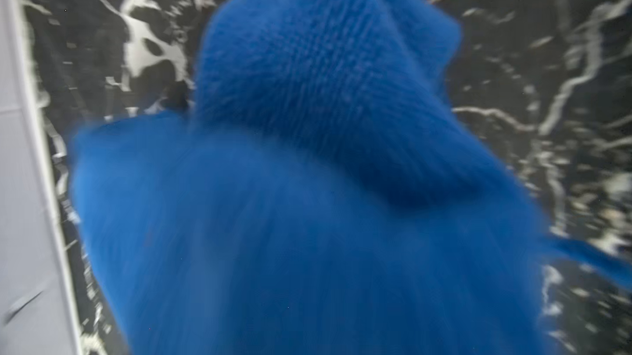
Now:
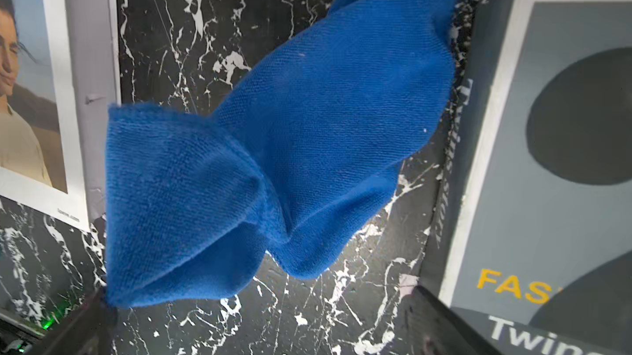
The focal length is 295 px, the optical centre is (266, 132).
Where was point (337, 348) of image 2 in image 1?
out of view
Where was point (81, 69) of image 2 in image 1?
out of view
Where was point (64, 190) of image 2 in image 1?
out of view
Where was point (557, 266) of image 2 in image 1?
out of view
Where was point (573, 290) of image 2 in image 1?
out of view
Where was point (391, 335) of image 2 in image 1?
out of view
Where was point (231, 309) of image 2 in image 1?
out of view
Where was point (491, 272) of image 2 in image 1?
out of view
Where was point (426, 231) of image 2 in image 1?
out of view
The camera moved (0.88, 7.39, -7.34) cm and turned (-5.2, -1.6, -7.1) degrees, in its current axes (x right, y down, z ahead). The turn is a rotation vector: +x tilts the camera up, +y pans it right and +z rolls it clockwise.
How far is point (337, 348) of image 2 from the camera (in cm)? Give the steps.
Same point in image 1: out of view, so can't triangulate
Depth ≈ 26.0 cm
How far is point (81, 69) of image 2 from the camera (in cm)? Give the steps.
Same point in image 1: out of view, so can't triangulate
Depth ≈ 20.7 cm
